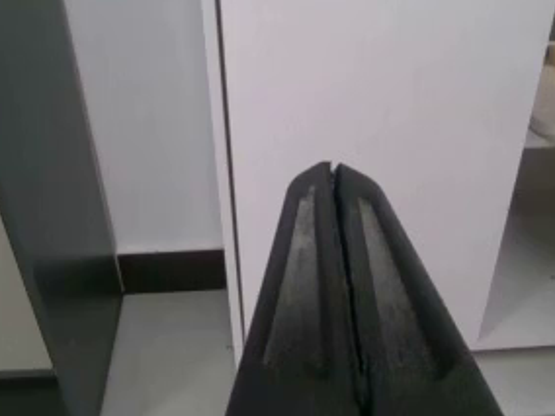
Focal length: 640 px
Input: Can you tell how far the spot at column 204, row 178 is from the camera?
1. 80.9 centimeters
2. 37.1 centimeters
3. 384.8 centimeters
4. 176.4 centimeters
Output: 1.
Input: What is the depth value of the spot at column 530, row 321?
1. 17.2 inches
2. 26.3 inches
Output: 2.
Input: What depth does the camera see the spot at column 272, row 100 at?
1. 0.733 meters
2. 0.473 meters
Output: 2.
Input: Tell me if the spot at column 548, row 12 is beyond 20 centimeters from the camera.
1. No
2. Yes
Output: 2.
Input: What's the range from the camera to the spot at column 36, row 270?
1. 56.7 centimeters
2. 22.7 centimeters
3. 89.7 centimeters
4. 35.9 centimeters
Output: 1.
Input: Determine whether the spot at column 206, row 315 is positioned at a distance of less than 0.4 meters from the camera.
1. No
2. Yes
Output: 1.
